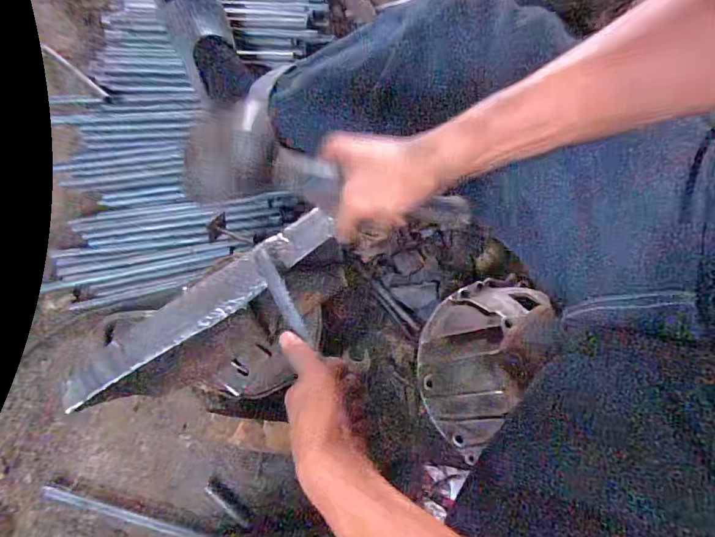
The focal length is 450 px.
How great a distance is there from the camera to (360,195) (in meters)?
0.322

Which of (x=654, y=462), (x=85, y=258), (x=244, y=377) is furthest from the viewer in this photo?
(x=85, y=258)

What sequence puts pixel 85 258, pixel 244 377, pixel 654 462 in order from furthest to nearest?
pixel 85 258, pixel 244 377, pixel 654 462

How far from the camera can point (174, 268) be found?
795 mm

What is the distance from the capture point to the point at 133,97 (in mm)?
819

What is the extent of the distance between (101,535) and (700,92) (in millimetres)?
848

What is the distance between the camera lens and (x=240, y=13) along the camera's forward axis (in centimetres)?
83.9

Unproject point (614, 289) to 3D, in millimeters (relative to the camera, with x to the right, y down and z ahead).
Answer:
(199, 16, 347)

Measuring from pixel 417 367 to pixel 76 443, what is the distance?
0.555m

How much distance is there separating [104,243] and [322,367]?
1.997 feet

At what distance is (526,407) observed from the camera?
0.354m

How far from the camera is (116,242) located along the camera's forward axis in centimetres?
80.0

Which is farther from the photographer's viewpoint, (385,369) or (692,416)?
(385,369)

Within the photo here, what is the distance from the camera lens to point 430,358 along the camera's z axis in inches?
29.31

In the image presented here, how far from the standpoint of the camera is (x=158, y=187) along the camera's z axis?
2.690 ft

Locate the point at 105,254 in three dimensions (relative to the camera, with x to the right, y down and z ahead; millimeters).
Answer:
(-446, -25, 794)

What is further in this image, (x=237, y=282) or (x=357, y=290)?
(x=357, y=290)

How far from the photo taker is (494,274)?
817 mm

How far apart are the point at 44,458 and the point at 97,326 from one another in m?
0.208

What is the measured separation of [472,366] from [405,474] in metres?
0.217

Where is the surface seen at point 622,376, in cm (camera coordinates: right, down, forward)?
(19.2, 7.8, 32.5)

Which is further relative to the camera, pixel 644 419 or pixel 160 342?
pixel 160 342

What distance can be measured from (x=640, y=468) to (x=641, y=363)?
0.227 feet
